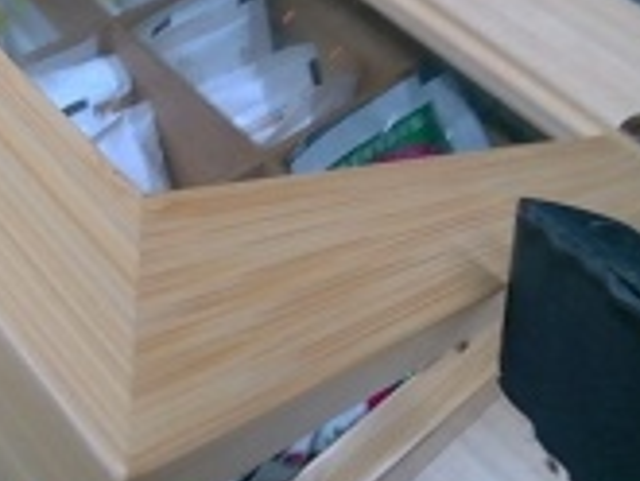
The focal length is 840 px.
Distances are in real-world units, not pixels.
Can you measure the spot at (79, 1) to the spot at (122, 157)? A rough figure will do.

6 centimeters.

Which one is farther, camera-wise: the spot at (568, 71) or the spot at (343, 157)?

The spot at (568, 71).

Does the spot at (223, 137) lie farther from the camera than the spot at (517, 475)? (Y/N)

N.

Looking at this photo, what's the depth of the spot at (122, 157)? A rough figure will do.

24 centimeters.

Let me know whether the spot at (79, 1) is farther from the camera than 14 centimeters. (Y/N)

Y.

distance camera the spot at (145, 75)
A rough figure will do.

25 centimeters.

